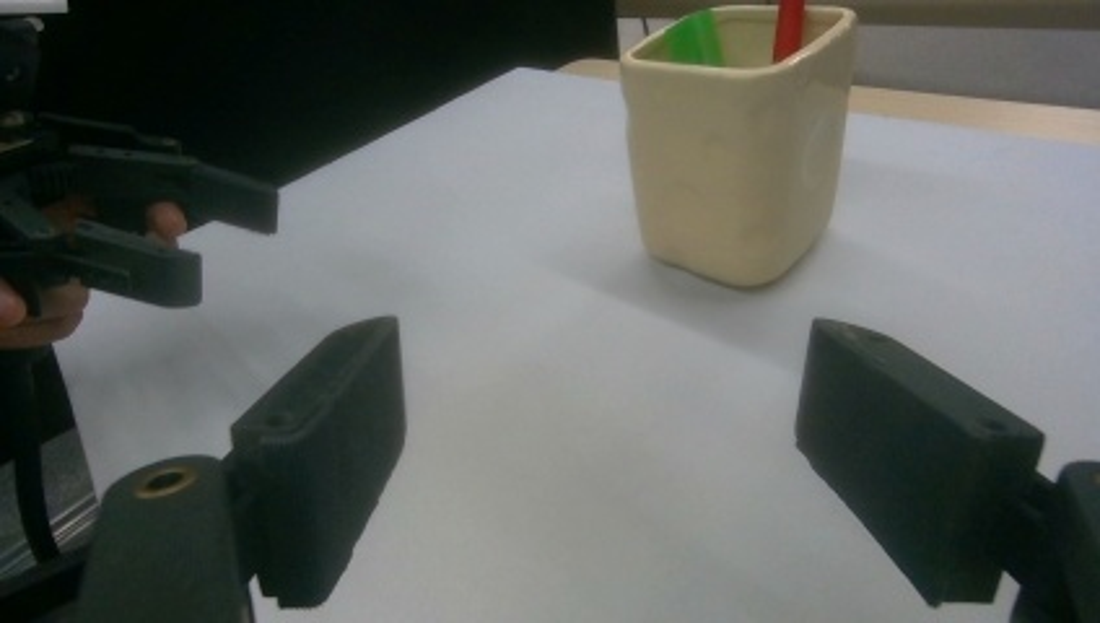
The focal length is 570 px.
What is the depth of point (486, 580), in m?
0.20
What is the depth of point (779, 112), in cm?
22.2
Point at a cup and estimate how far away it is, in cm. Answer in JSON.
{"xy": [735, 125], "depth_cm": 22.8}
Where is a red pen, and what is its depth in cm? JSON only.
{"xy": [784, 32], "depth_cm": 25.0}
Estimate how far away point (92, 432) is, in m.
0.30
